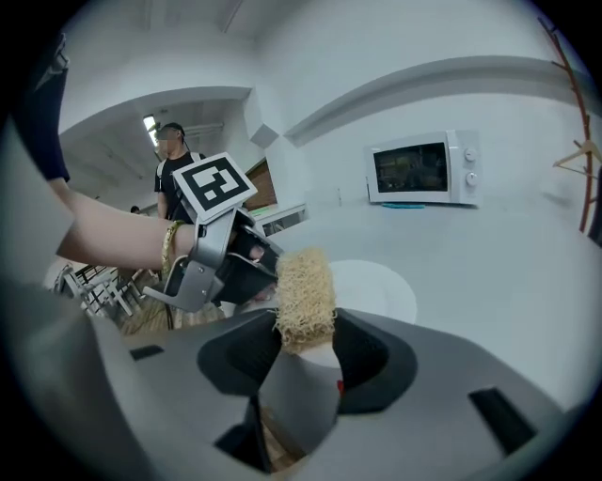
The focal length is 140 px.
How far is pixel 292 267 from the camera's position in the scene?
11.4 cm

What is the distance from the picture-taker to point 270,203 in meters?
2.336

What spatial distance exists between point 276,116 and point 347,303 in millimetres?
1725

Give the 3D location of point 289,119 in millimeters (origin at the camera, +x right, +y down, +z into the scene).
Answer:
(-143, -1143, 1110)

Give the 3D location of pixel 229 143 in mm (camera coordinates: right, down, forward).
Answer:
(-1591, -2050, 2464)

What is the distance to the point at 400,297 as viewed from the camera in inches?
4.88

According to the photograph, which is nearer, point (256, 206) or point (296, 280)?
point (296, 280)

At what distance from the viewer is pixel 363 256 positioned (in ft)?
0.758

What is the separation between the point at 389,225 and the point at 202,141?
19.686ft

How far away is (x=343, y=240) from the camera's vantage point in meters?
0.316

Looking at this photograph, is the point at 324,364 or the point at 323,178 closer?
the point at 324,364

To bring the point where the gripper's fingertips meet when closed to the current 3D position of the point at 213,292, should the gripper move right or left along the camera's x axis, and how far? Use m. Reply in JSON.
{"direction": "left", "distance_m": 0.085}

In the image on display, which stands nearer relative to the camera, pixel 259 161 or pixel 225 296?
pixel 225 296

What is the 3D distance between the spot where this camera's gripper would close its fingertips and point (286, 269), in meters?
0.031

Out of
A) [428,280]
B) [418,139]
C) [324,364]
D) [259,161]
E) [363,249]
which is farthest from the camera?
[259,161]

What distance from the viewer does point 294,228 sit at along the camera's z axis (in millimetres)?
500

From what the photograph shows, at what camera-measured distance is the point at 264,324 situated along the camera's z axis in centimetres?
8.2

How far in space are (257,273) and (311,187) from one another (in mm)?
1438

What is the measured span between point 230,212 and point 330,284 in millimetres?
108

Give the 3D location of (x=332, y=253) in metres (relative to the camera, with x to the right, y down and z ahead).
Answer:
(0.054, 0.026, 0.270)

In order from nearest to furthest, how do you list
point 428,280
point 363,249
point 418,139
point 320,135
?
point 428,280 < point 363,249 < point 418,139 < point 320,135

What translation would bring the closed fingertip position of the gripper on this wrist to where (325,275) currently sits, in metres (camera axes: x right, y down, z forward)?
(0.024, -0.025, 0.003)

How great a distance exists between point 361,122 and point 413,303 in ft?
3.947

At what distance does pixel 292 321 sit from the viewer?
0.091 metres

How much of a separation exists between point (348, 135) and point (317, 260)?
122.2 cm

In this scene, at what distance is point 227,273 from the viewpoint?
0.153 m

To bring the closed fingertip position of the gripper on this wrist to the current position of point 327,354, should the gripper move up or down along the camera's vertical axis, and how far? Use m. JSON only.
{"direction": "down", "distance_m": 0.050}
